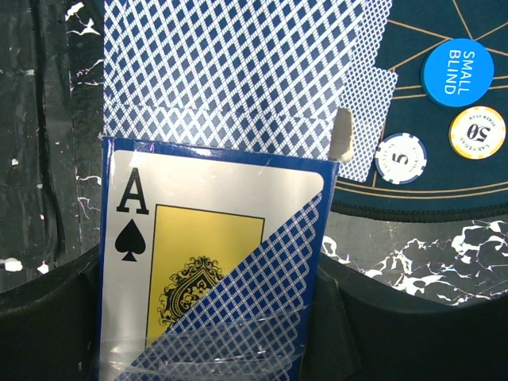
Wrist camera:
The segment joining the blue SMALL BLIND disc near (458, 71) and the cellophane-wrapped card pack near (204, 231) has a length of 26.7cm.
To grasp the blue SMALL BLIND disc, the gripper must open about 5.2cm.
